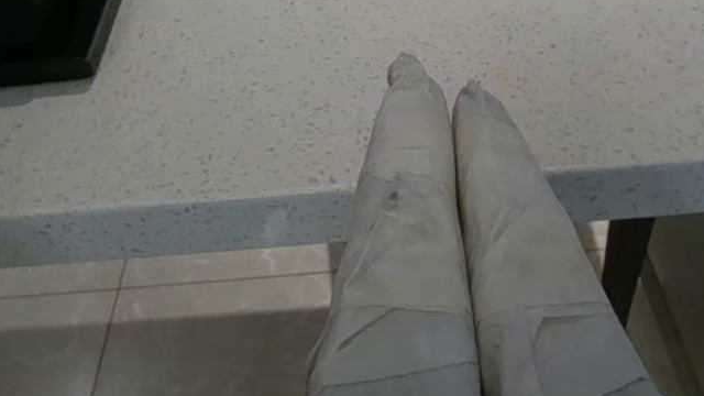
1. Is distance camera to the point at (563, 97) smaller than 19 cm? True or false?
False.
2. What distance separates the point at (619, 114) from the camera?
Estimated at 34.9 cm.
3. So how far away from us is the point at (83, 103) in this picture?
38.3 cm or so.
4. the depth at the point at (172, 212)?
Approximately 34.5 cm.
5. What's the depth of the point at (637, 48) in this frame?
38.1 cm or so.
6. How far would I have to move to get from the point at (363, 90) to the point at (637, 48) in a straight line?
~15.5 cm
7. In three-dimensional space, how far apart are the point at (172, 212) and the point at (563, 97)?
About 20.5 cm, straight-line.
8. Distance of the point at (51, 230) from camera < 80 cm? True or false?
True.
